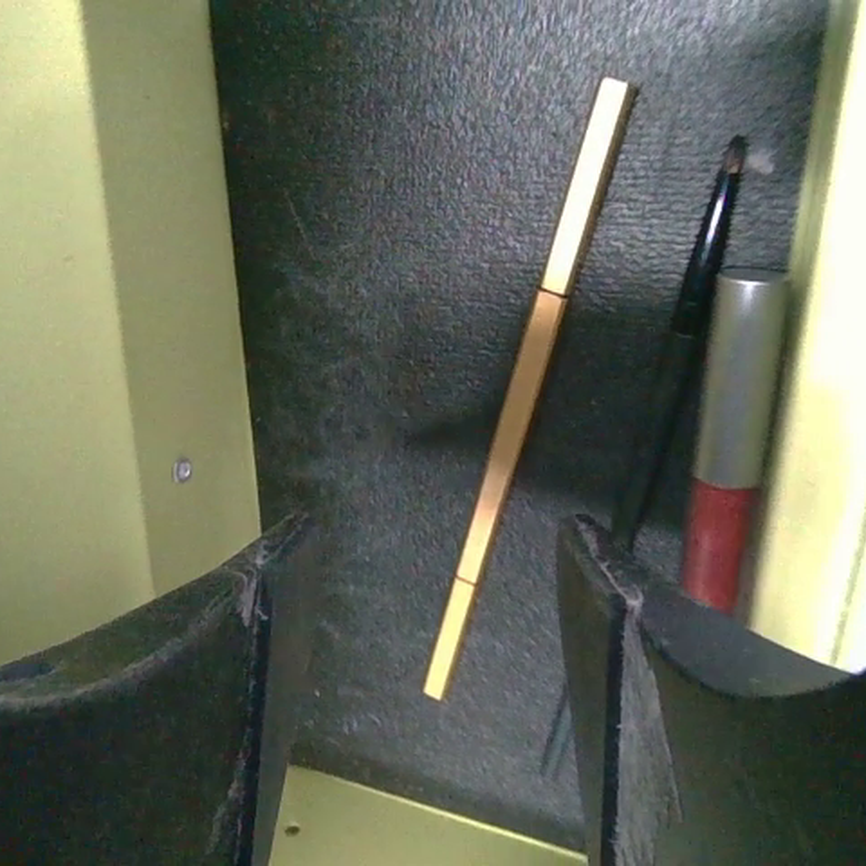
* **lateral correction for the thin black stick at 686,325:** right: 51 mm
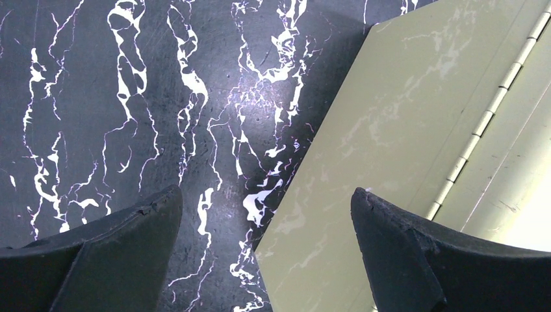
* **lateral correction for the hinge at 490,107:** right: 106 mm
